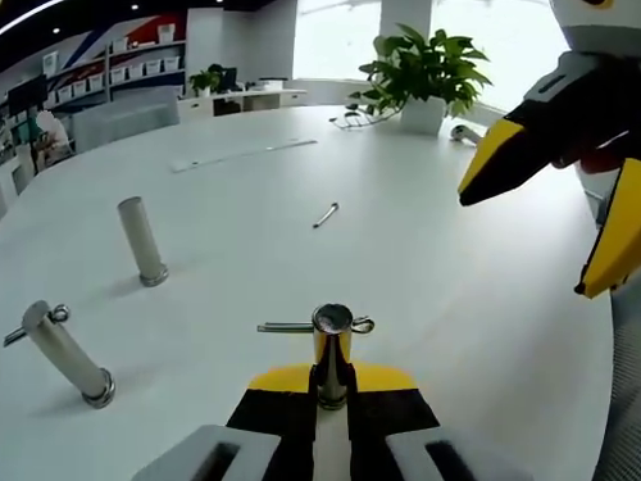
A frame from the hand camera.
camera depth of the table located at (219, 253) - 8.5 in
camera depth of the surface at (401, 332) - 6.2 in
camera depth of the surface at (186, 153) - 18.8 in
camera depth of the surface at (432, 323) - 6.4 in
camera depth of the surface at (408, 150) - 21.5 in
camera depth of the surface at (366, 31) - 98.7 in
